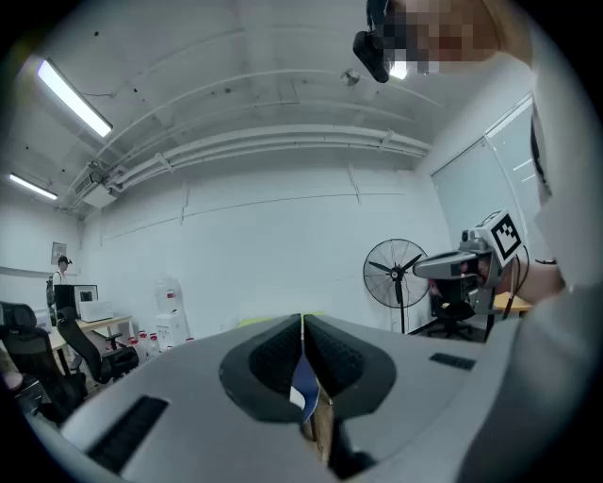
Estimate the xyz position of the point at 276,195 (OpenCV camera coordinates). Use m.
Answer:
(-0.336, -0.629, 1.849)

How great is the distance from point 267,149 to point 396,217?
2.02m

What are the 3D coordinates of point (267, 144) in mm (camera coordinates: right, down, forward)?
(-433, -1232, 1569)

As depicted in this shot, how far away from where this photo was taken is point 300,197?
185.5 cm

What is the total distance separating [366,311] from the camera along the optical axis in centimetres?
163.2

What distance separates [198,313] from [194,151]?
2.16 meters

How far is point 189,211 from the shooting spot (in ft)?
5.84

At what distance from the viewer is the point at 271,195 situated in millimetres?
1849

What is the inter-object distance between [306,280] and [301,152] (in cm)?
188.8

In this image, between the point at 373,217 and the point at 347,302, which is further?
the point at 373,217

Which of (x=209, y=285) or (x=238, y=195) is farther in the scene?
(x=238, y=195)

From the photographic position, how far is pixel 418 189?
6.520ft

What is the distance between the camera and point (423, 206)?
1.93 meters

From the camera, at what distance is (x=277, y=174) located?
75.29 inches

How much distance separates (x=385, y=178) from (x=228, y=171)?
2463mm

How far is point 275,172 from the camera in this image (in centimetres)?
192.1
